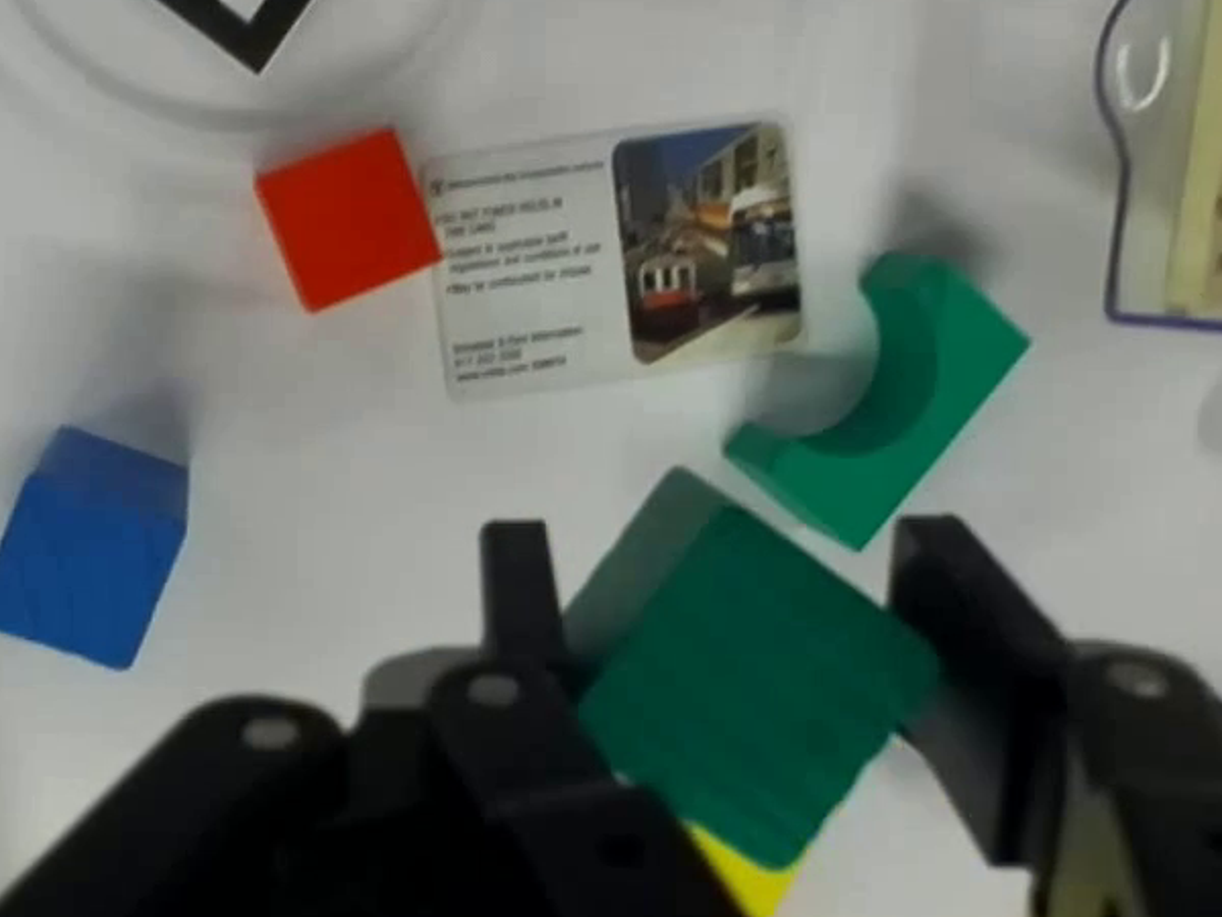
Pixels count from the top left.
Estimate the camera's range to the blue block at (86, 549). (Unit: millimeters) approx. 264 millimeters
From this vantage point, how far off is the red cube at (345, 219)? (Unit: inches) approx. 11.7 inches
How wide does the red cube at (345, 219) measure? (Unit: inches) approx. 1.2 inches
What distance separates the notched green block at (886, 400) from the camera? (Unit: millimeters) approx. 344 millimeters
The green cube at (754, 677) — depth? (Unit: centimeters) approx. 15.0 centimeters
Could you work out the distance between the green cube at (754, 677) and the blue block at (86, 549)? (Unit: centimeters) approx. 14.8 centimeters
